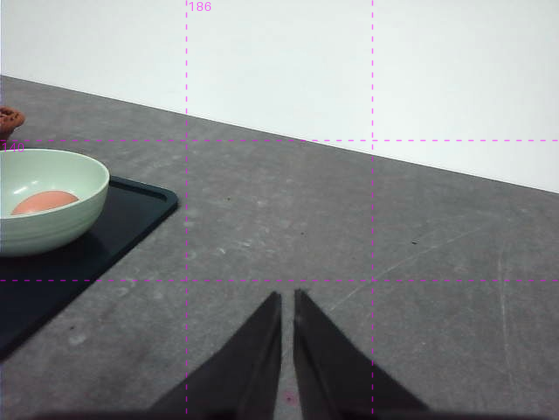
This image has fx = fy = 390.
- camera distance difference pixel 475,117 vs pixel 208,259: 28 cm.
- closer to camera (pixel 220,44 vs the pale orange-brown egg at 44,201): The pale orange-brown egg at 44,201.
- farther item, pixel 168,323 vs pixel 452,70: Pixel 452,70.
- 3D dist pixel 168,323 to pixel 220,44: 54 cm.
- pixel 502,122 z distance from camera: 65 cm.
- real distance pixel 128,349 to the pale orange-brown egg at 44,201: 15 cm.
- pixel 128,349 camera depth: 27 cm.
